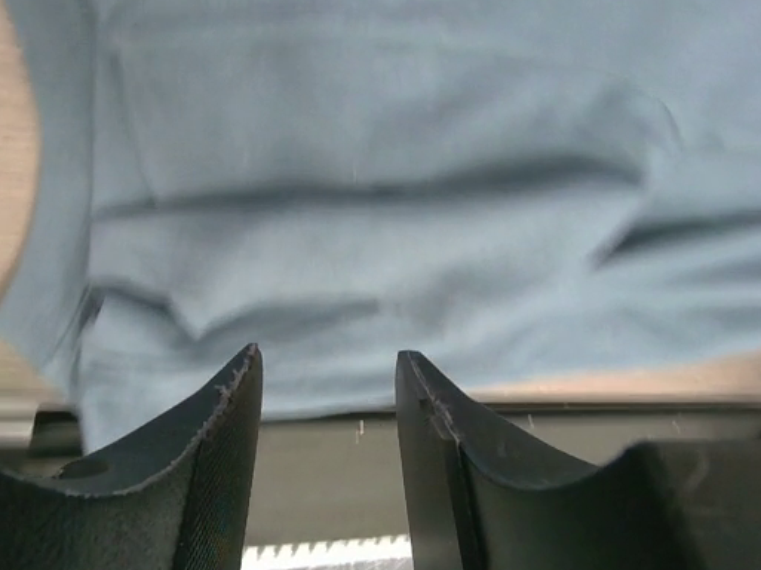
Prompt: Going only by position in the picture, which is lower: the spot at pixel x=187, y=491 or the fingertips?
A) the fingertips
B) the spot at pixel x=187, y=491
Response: B

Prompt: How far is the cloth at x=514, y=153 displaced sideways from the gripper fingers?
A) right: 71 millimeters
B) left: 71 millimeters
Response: A

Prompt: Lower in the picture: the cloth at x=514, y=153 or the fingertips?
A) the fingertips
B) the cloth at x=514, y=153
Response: A

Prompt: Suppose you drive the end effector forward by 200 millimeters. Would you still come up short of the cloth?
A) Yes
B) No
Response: B

